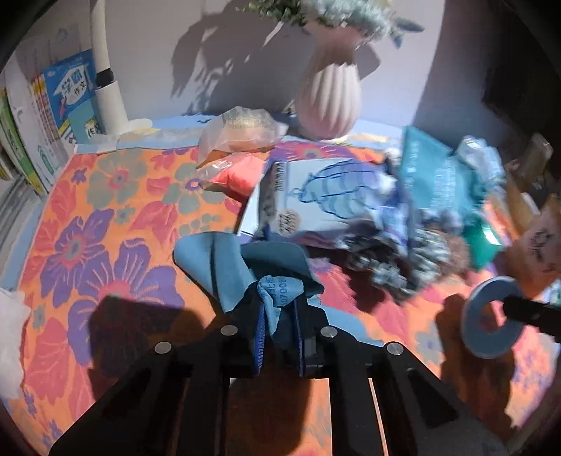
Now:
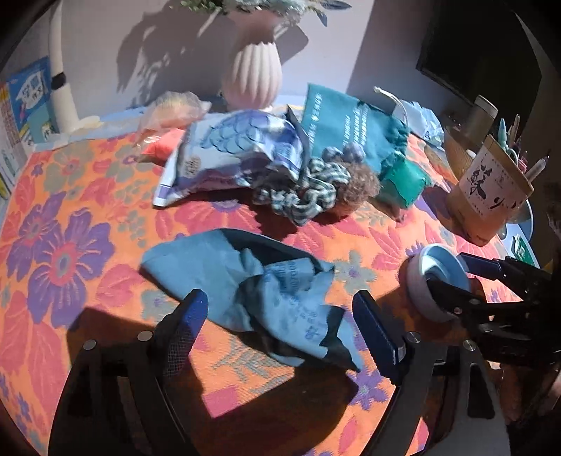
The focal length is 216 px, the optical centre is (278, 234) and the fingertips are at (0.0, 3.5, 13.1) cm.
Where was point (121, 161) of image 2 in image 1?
[183, 185]
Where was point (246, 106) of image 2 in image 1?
[323, 132]
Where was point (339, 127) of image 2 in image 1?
[432, 181]
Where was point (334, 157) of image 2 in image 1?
[429, 222]
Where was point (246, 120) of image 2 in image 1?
[354, 175]
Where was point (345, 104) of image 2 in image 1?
[437, 154]
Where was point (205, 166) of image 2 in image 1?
[306, 228]
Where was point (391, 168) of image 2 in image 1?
[470, 229]
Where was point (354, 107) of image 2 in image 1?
[444, 158]
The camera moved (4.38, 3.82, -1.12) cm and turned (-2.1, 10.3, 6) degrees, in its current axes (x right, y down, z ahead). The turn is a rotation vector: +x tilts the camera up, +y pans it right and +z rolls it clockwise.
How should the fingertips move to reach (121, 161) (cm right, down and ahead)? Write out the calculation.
Same point in image 1: (183, 185)
Lens distortion: too large to triangulate
Estimated depth: about 18.8 cm
Right of the camera: about -17.8 cm
Down from the camera: about -8.2 cm
Offset = (right, down, depth) - fingertips = (-17.8, -8.2, 18.8) - (0.0, 3.5, 13.1) = (-17.8, -11.7, 5.7) cm
Between the fingers? no
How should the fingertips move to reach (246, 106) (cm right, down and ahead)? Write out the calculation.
Same point in image 1: (323, 132)
Lens distortion: too large to triangulate
Estimated depth: about 27.1 cm
Right of the camera: about -4.7 cm
Down from the camera: about -18.5 cm
Offset = (right, down, depth) - fingertips = (-4.7, -18.5, 27.1) - (0.0, 3.5, 13.1) = (-4.7, -22.0, 14.0) cm
Between the fingers? no
